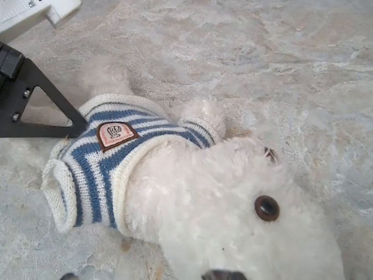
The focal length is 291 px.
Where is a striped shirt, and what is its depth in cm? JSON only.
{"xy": [105, 158], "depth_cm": 23.6}
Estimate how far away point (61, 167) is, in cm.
23.1
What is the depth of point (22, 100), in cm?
24.4
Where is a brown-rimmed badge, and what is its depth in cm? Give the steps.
Location: (117, 134)
Opposite edges: (99, 139), (131, 126)
Size in pixels = √((131 - 99)² + (139 - 126)²) = 35 px
Physical size ≈ 3.0 cm
Distance = focal length · physical size / size in pixels = 291 · 3.0 / 35 = 24.9 cm
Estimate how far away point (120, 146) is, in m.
0.241
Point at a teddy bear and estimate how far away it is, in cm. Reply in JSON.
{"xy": [218, 203], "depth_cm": 19.1}
